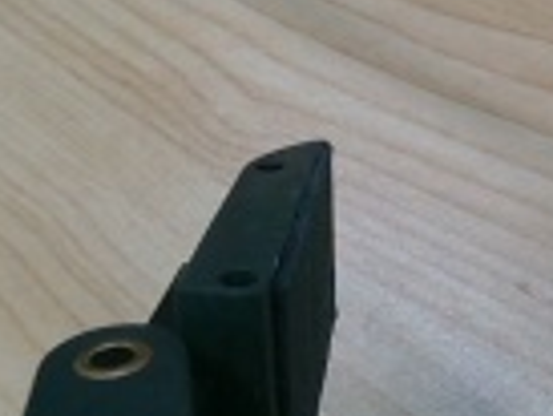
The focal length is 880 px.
For the point at 409,401 versus the point at 320,208, closer to the camera is the point at 320,208.
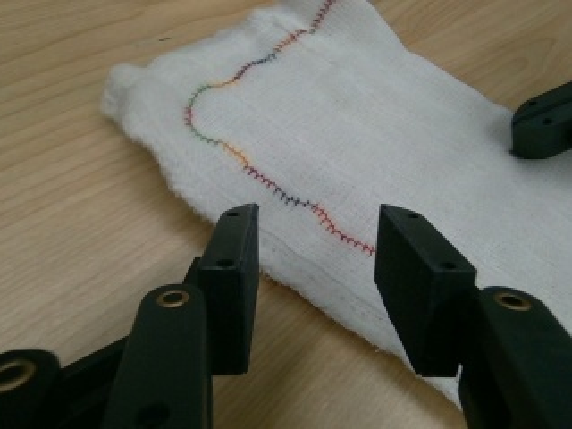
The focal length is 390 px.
For the point at 65,42 versus the point at 483,304, closer to the camera is the point at 483,304.
